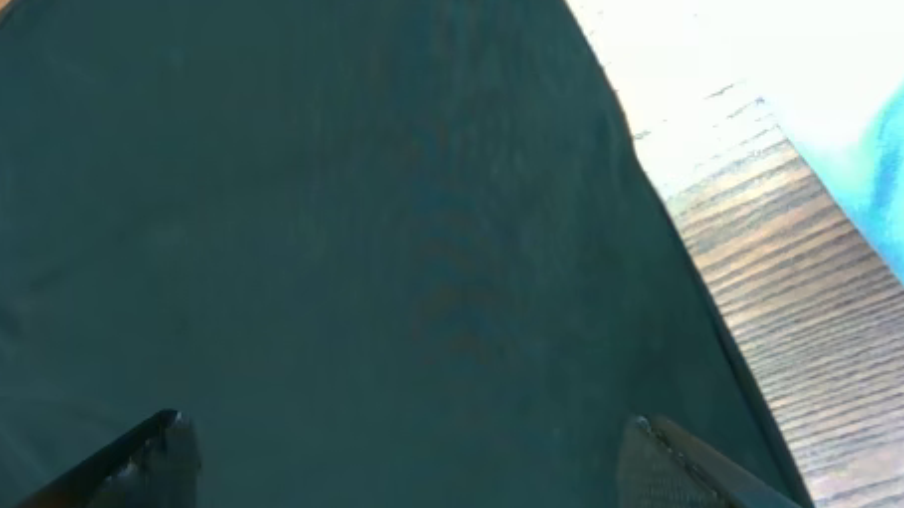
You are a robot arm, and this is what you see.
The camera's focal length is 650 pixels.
the fabric at x=255, y=202 horizontal side vs hand:
Left
